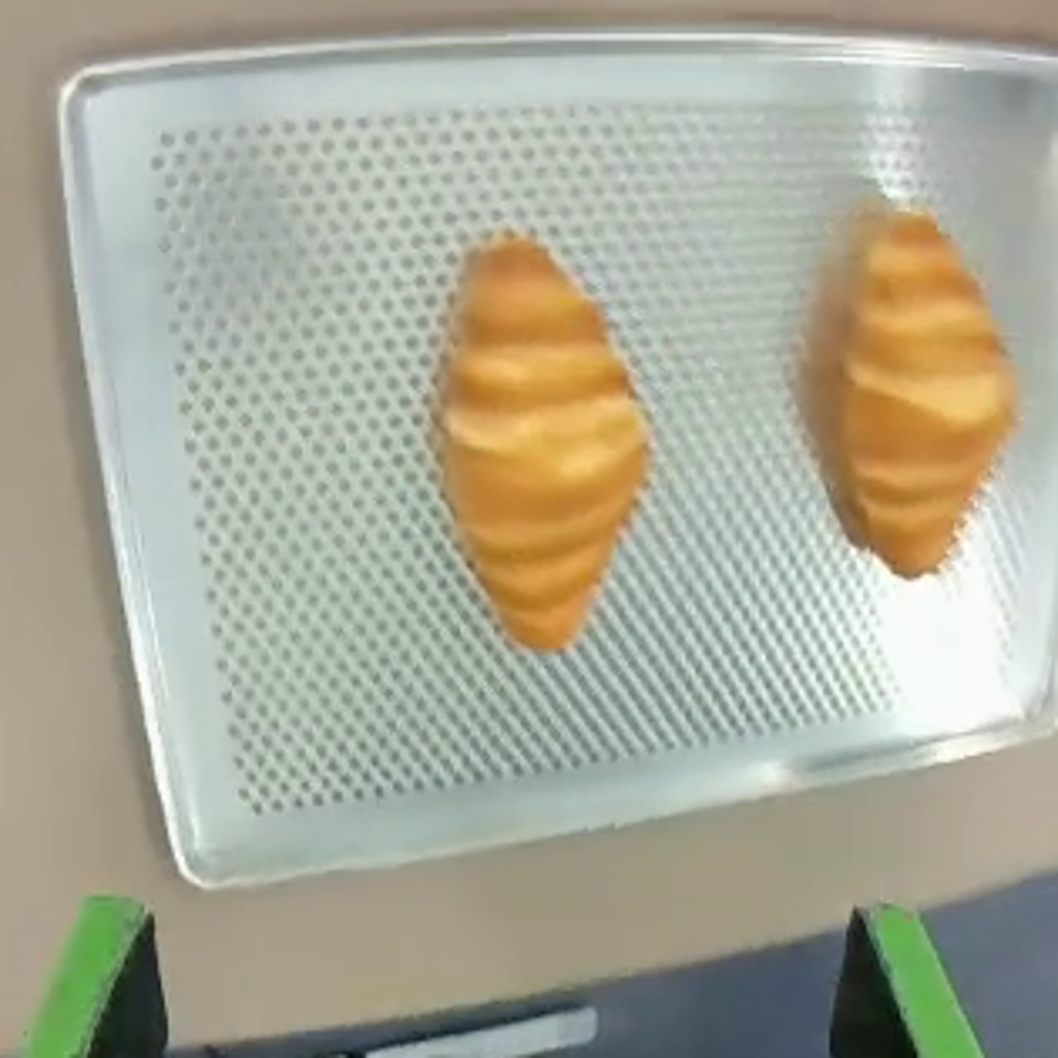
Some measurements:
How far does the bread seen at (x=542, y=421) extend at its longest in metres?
0.143 metres
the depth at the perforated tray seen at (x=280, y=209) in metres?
0.392 metres
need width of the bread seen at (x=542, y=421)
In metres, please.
0.069 metres
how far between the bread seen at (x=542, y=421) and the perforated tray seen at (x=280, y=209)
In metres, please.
0.113 metres
